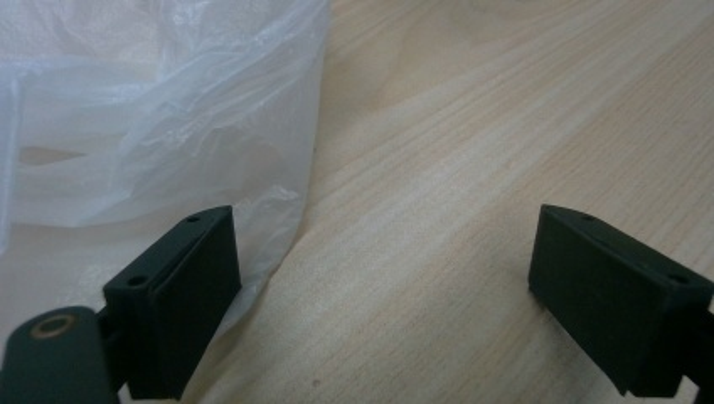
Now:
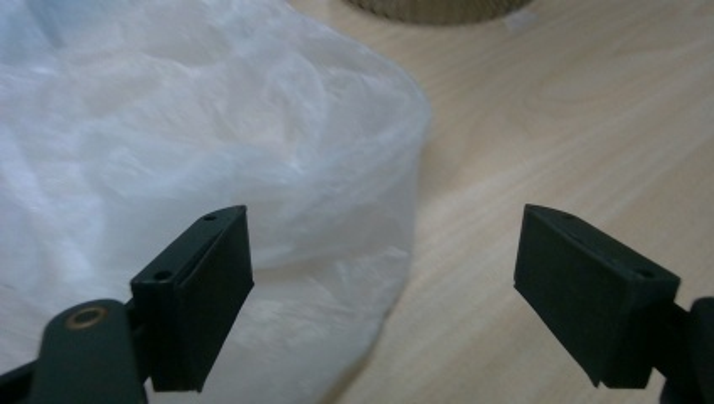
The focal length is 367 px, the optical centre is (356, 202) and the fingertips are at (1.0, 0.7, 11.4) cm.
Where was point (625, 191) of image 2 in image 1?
[588, 101]
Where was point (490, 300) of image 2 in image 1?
[418, 242]
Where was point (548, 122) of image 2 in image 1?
[498, 23]
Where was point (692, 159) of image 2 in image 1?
[667, 60]
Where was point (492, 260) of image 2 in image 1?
[422, 191]
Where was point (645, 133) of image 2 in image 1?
[614, 33]
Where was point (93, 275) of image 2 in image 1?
out of view
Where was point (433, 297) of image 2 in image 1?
[344, 242]
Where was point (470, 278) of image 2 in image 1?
[393, 216]
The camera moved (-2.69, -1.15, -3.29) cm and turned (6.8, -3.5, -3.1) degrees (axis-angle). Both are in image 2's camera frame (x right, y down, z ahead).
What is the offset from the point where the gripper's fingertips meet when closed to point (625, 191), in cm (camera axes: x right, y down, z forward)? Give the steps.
Match in image 1: (588, 101)
Lens distortion: small
Corrected for the turn = (588, 101) rotated by (-6.8, 3.5, 3.1) degrees = (619, 157)
Disparity in y = 157 - 191 = -34 px
Pixels from centre = 157 - 202 = -45 px
Depth = (focal length * move down - pixels from centre * move ahead) / disparity = (367 * (-1.15) - (-45) * (-3.29)) / (-34) = (-422.05 - 148.05) / (-34) = -570.1 / (-34) = 16.8 cm
Right of the camera ~ 12.5 cm
Down from the camera ~ -0.5 cm
From the fingertips = (right, down, depth) - fingertips = (12.5, -0.5, 16.8) - (1.0, 0.7, 11.4) = (11.5, -1.2, 5.4) cm
Is that point where the fingertips would close? no
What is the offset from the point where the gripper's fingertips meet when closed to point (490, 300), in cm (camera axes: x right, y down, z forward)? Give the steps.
Match in image 1: (418, 242)
Lens distortion: small
Corrected for the turn = (418, 242) rotated by (-6.8, 3.5, 3.1) degrees = (439, 292)
Disparity in x = 439 - 490 = -51 px
Pixels from centre = 439 - 356 = 83 px
Depth = (focal length * move right - pixels from centre * move ahead) / disparity = (367 * (-2.69) - 83 * (-3.29)) / (-51) = (-987.23 - (-273.07)) / (-51) = -714.16 / (-51) = 14.0 cm
Right of the camera = (x - centre x) * depth / focal length = (490 - 356) * 14.0 / 367 = 5.1 cm
Down from the camera = (y - centre y) * depth / focal length = (300 - 202) * 14.0 / 367 = 3.7 cm
From the fingertips = (right, down, depth) - fingertips = (5.1, 3.7, 14.0) - (1.0, 0.7, 11.4) = (4.1, 3.0, 2.6) cm
Is that point where the fingertips would close? no
